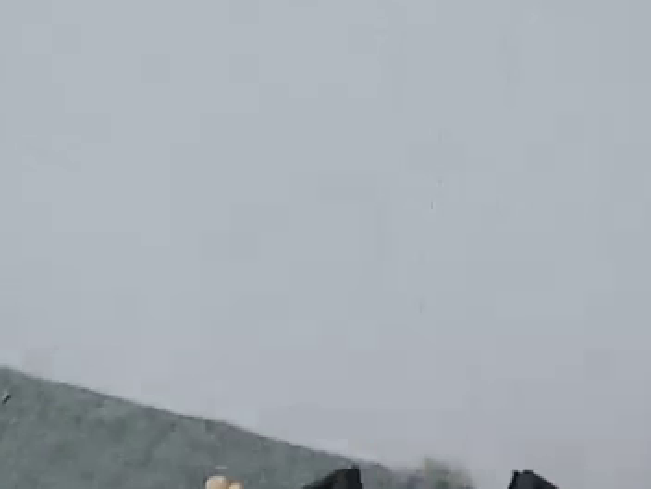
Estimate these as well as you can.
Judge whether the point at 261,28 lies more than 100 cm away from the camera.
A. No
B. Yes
A

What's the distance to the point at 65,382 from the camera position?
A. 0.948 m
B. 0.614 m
B

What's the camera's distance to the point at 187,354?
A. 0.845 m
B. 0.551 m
B

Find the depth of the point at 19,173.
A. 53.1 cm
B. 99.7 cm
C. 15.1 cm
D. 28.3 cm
A

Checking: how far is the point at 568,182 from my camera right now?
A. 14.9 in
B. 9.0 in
A

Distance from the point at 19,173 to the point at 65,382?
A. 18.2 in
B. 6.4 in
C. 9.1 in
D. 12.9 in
B

